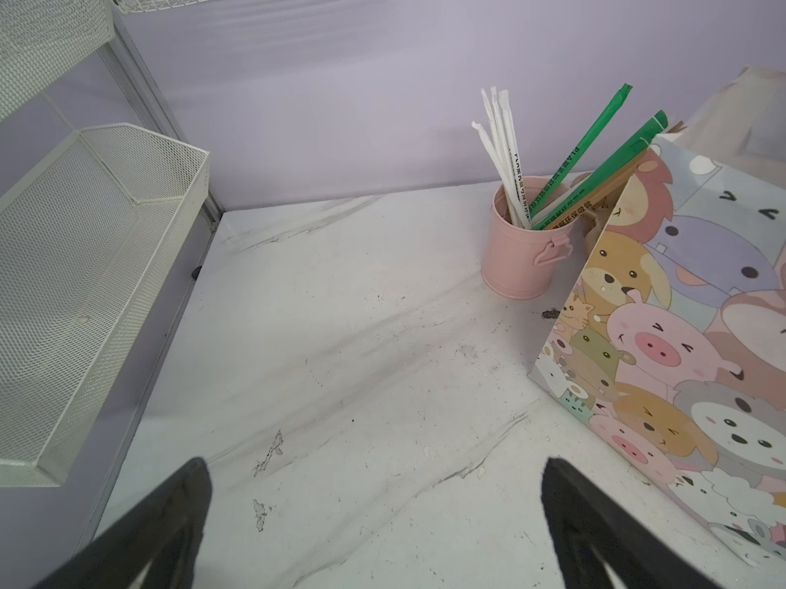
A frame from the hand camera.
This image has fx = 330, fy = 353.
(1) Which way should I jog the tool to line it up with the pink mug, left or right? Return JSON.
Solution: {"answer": "right"}
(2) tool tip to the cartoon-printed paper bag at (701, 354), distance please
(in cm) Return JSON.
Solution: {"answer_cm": 22.0}
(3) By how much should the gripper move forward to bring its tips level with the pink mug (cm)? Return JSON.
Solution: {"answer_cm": 29.6}
